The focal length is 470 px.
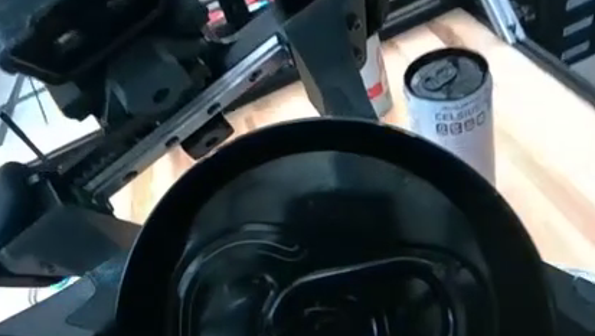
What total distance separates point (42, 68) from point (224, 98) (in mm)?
65

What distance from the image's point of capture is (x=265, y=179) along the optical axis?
0.268ft

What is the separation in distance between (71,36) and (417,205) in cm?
10.2

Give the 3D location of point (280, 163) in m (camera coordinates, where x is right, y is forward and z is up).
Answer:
(-0.003, 0.082, 0.001)

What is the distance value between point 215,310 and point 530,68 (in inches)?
20.40

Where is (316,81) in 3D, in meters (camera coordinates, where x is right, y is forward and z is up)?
(0.006, 0.155, 0.029)

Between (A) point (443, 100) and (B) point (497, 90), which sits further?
(B) point (497, 90)

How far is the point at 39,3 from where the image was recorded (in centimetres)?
10.9

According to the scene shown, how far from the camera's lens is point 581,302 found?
6.8 cm

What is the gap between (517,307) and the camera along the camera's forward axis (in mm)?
75

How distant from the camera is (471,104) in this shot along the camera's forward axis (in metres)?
0.301

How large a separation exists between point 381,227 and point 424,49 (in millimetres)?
543

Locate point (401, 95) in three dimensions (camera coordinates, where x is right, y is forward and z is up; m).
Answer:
(0.118, 0.540, 0.083)

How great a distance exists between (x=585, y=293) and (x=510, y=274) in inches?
0.41

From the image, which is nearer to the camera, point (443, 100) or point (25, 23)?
point (25, 23)

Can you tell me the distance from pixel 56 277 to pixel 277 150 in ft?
0.379

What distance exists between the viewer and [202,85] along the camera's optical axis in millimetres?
166

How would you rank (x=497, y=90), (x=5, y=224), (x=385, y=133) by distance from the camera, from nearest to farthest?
(x=385, y=133)
(x=5, y=224)
(x=497, y=90)

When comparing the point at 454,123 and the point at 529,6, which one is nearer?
the point at 454,123

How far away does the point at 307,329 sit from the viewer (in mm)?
77

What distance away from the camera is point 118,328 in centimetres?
6.3

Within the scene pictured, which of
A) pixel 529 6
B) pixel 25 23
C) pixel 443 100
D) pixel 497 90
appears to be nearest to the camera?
pixel 25 23

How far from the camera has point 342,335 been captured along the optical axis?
7.7 centimetres
